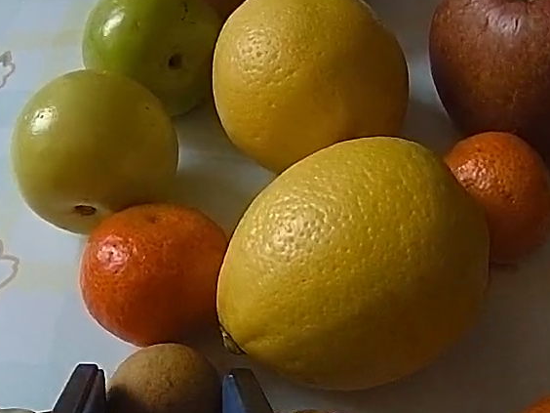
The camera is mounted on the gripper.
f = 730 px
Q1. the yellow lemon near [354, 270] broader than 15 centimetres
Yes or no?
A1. No.

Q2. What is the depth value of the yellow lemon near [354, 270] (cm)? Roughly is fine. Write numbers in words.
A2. Fourteen centimetres.

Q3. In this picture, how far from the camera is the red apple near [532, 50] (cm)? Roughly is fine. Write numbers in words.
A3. Seventeen centimetres.

